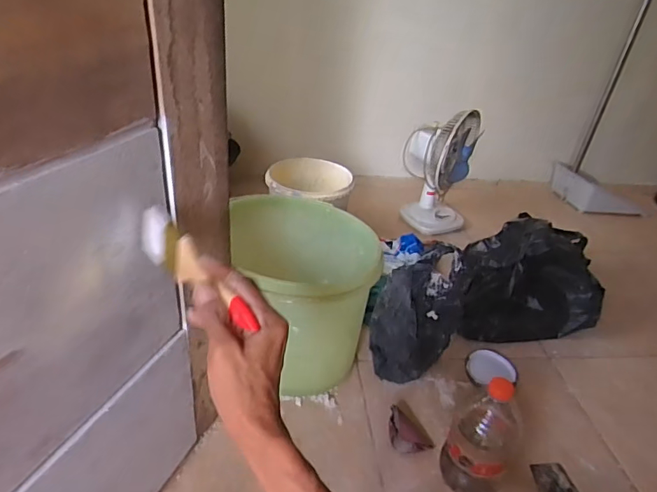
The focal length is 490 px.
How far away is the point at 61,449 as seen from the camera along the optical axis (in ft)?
1.549

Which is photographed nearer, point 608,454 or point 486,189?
point 608,454

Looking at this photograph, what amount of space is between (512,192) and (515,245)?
769 millimetres

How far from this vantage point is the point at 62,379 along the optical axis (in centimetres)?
45.0

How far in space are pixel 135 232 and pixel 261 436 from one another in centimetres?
24.2

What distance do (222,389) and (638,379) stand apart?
3.357ft

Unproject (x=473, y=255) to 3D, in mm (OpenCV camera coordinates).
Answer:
(347, 24, 1166)

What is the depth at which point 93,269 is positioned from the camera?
0.450 m

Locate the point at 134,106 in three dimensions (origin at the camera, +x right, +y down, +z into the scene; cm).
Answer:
(-17.5, -12.6, 44.1)

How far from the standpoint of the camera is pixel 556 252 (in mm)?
1053

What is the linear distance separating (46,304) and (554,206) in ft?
5.299

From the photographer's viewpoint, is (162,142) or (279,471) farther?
(162,142)

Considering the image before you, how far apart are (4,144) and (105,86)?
0.100 metres

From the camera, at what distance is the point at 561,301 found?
41.83 inches

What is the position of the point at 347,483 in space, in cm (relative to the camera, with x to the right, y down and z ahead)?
(2.9, 35.7, 73.3)

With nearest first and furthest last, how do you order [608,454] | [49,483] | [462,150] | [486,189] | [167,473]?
[49,483] → [167,473] → [608,454] → [462,150] → [486,189]

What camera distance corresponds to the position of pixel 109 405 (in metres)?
0.525

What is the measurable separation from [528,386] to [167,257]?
0.735 metres

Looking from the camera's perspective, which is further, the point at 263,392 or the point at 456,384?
the point at 456,384

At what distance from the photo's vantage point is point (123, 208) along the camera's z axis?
0.462 m

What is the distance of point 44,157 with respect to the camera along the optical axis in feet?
1.209

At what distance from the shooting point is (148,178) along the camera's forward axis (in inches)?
19.08

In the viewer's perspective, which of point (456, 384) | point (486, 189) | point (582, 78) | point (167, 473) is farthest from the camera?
point (486, 189)
